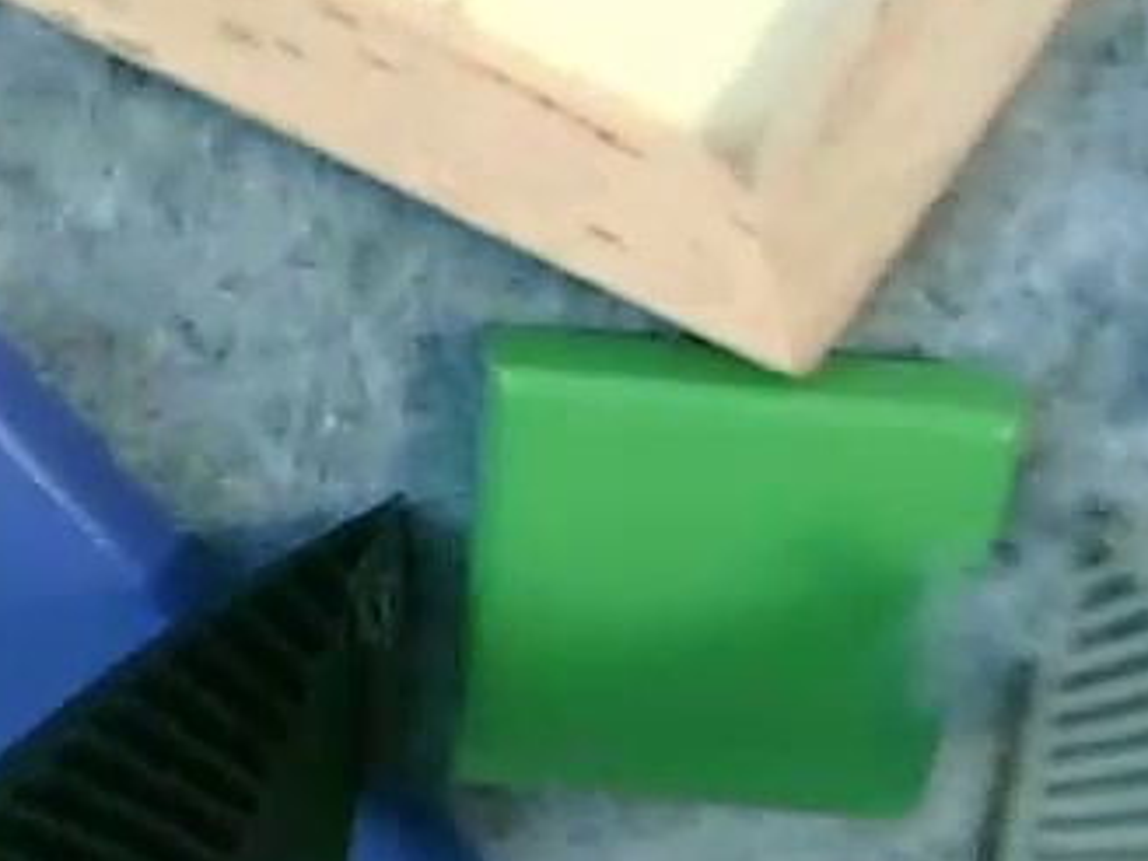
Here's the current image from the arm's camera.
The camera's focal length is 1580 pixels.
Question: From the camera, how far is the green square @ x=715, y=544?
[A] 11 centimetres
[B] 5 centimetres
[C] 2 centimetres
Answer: A

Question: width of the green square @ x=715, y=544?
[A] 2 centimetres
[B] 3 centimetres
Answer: B

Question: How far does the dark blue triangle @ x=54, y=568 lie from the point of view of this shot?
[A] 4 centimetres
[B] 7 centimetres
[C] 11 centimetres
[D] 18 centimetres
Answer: C

